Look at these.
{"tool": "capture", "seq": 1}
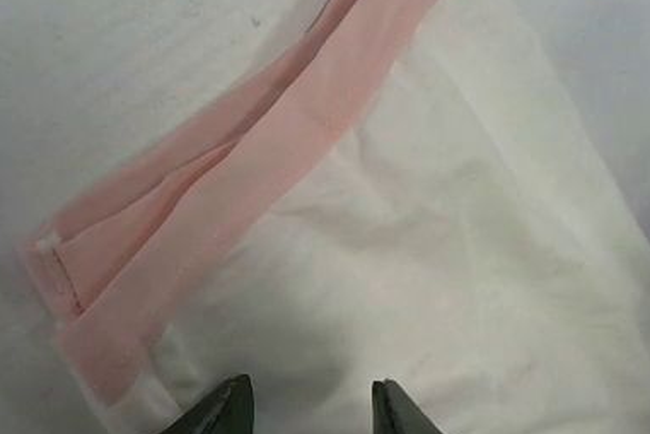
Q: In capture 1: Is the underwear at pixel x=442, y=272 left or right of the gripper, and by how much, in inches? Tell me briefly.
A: 1.3 inches to the right.
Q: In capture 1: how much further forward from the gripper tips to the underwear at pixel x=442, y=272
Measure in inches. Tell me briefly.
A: Around 1.8 inches to go.
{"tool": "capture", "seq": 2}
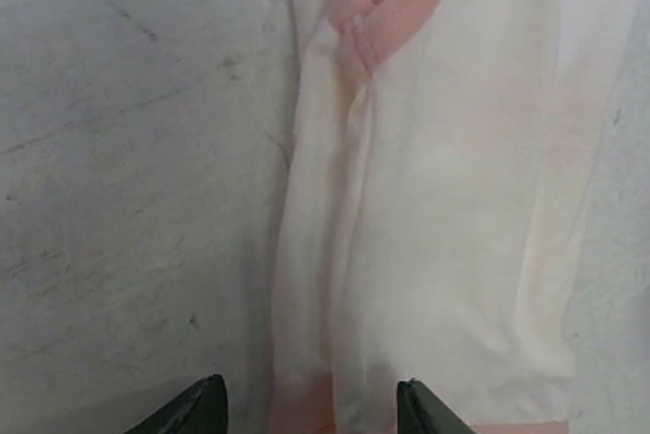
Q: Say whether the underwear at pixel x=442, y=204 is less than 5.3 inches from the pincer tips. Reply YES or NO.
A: YES
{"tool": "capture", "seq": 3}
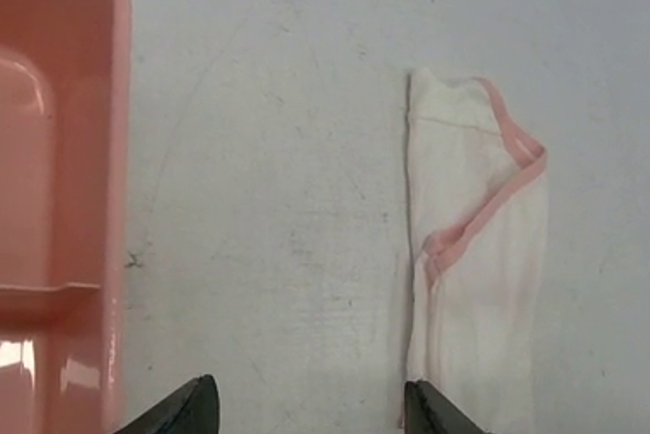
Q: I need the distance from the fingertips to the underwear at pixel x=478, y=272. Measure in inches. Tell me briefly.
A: About 10.1 inches from the underwear at pixel x=478, y=272.
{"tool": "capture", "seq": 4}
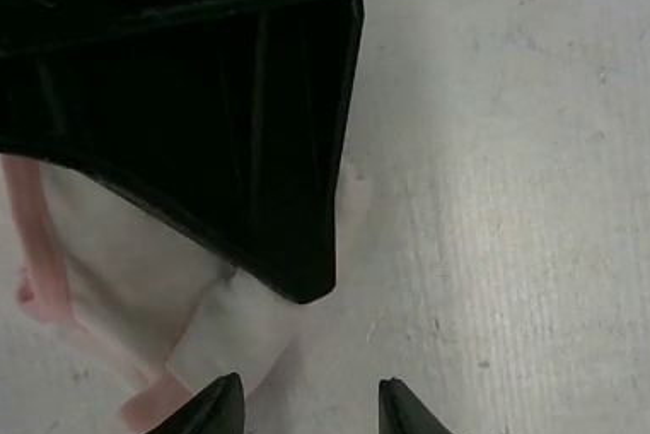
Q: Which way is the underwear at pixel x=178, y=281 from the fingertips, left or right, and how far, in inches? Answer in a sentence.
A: It's 1.6 inches to the left.
